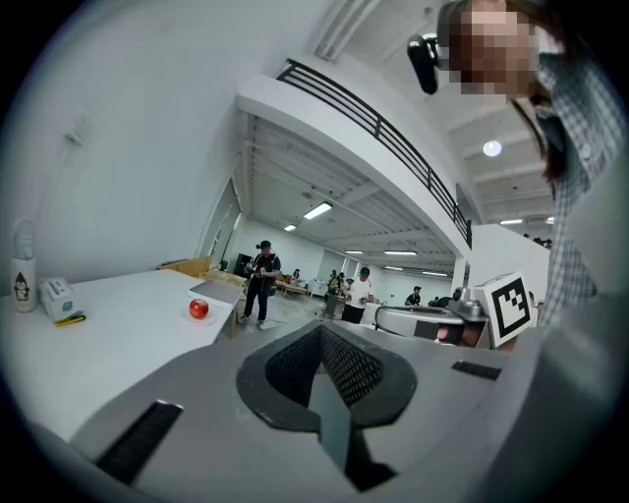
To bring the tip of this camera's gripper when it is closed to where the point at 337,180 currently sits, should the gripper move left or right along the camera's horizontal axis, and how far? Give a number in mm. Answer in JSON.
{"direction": "right", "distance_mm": 328}

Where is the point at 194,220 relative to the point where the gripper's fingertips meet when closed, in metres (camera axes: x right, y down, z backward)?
(-1.439, -0.392, -1.296)

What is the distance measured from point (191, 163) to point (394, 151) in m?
2.662

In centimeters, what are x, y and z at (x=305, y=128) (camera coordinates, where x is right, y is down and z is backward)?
(-12.9, -123.0, -124.7)

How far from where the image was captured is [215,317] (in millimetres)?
546

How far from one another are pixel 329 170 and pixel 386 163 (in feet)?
2.979

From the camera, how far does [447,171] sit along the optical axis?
2.630 meters

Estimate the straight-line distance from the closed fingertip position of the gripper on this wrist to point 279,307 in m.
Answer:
4.236

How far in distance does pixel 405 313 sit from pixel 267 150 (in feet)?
8.839

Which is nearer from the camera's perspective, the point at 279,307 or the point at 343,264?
the point at 279,307

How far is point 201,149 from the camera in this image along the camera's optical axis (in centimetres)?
95.5

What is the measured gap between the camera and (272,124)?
152.3cm

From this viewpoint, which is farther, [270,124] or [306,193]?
[306,193]

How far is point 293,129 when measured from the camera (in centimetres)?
128.4

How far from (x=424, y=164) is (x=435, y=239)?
6.289 ft

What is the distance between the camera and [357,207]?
10.197ft

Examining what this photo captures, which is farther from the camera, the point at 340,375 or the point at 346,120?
the point at 346,120

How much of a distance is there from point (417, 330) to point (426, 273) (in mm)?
6089

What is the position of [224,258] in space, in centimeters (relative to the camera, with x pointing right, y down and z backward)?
(-339.0, 33.3, -486.2)

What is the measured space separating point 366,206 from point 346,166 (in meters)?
1.166

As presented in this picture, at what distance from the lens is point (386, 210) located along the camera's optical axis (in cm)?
282.2

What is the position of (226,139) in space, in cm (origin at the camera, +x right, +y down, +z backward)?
(-104.5, -125.9, -130.5)

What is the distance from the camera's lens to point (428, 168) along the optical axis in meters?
2.386

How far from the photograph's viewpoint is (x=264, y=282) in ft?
8.314

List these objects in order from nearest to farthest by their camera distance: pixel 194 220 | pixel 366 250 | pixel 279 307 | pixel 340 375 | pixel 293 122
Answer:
pixel 340 375 → pixel 293 122 → pixel 194 220 → pixel 279 307 → pixel 366 250

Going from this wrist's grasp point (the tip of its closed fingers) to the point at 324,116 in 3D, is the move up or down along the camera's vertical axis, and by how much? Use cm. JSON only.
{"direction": "up", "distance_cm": 147.0}

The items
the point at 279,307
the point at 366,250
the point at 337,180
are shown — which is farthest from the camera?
the point at 366,250
